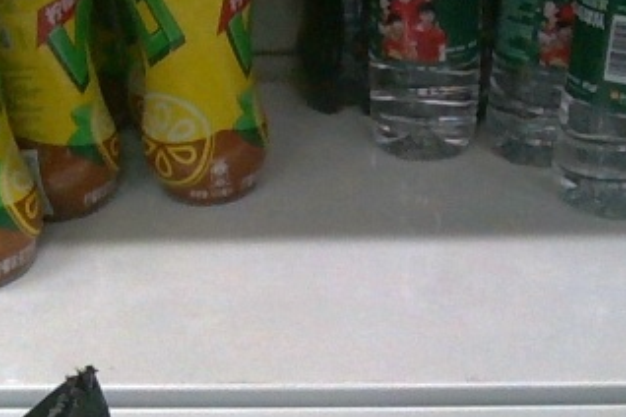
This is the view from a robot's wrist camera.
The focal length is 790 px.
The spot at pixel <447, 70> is 5.7 cm above the shelf.
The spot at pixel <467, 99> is 3.6 cm above the shelf.
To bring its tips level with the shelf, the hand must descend 13.9 cm.
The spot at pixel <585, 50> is 8.7 cm above the shelf.
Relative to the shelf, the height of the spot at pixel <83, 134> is 4.7 cm.
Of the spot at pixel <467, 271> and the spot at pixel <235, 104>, the spot at pixel <467, 271> is lower.
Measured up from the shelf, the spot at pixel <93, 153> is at 3.4 cm.
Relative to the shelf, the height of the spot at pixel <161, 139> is 4.0 cm.
